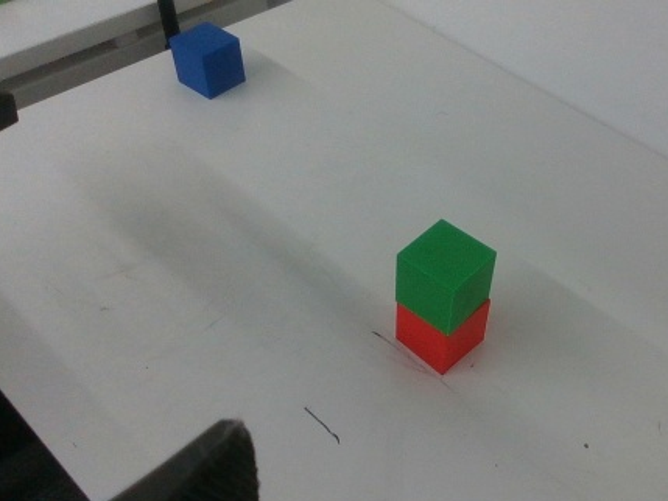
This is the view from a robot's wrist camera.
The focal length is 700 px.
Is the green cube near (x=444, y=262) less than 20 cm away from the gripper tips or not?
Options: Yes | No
No
